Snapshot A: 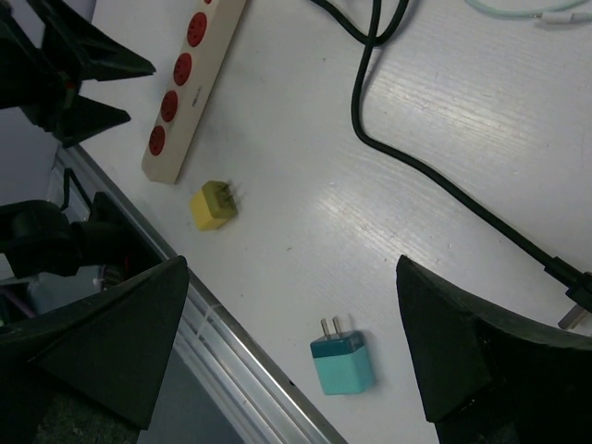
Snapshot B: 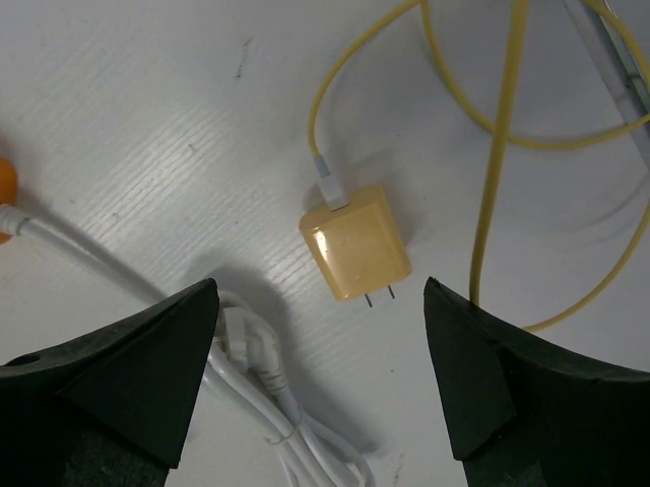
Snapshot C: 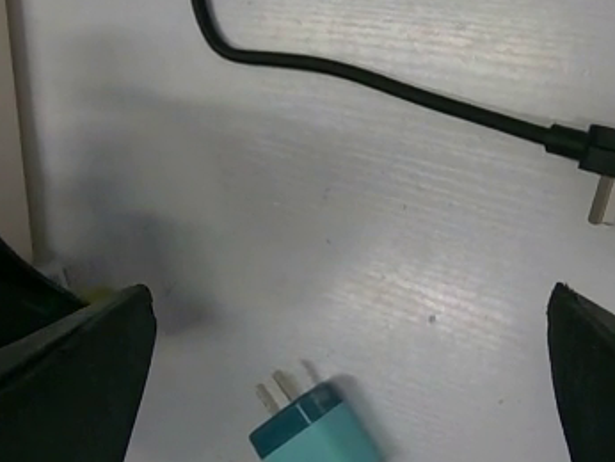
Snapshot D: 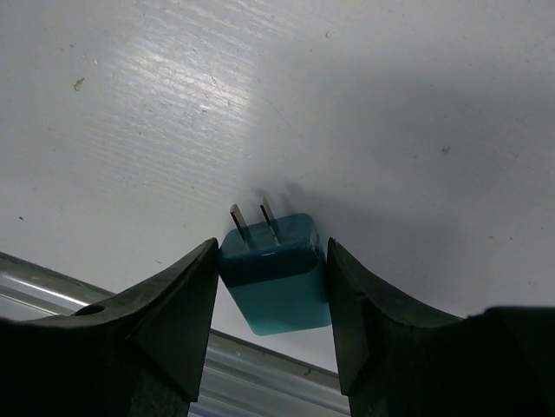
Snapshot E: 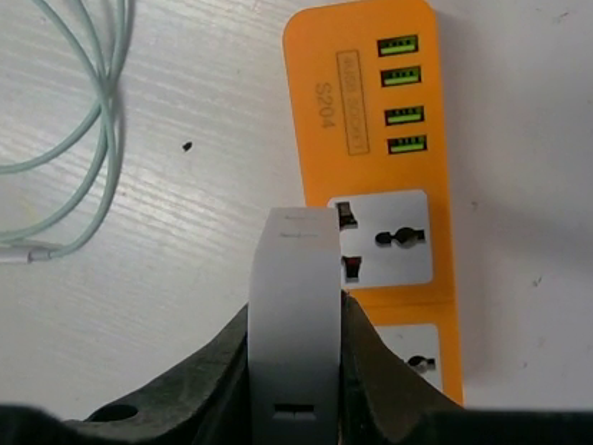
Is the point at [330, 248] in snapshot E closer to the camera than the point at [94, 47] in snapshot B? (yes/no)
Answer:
Yes
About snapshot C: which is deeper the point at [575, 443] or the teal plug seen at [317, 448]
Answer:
The teal plug seen at [317, 448]
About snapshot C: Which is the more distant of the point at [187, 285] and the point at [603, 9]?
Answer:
The point at [187, 285]
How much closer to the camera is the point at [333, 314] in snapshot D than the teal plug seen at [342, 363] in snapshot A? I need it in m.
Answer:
0.155 m
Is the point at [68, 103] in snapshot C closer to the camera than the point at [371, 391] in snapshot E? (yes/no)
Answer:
No
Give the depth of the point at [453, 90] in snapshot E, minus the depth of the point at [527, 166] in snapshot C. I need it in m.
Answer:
-0.074 m
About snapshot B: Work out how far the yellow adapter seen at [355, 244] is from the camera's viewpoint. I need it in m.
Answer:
0.183 m
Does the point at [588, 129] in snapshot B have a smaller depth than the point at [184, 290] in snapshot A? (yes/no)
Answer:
No
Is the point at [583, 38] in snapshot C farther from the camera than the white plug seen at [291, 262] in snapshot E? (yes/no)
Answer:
Yes
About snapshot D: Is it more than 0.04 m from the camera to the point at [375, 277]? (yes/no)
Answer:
Yes
